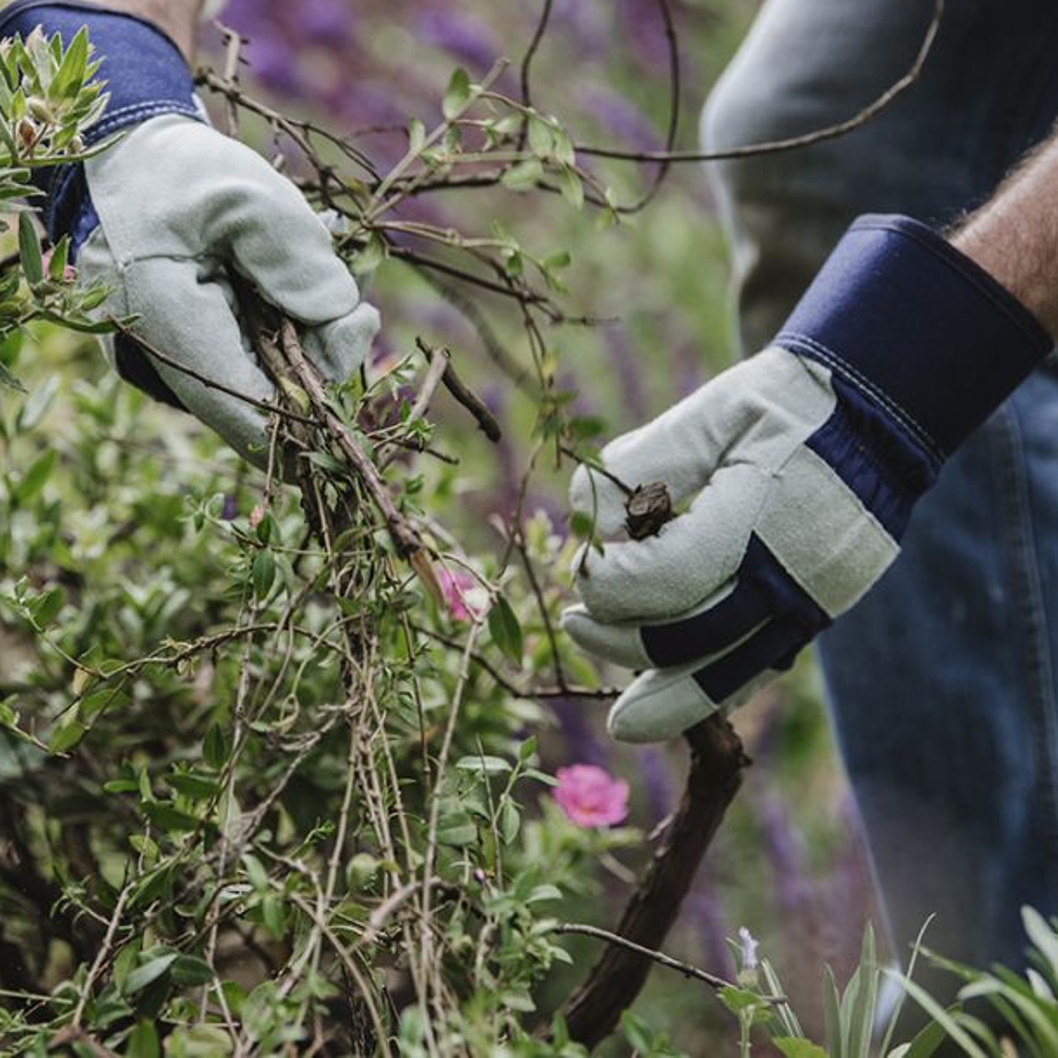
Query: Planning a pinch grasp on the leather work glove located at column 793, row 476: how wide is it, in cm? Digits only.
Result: 10.6
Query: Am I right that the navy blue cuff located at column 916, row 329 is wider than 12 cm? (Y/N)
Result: N.
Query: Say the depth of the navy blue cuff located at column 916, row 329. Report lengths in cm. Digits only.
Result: 101.5
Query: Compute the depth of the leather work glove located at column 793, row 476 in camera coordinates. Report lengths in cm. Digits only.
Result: 99.7
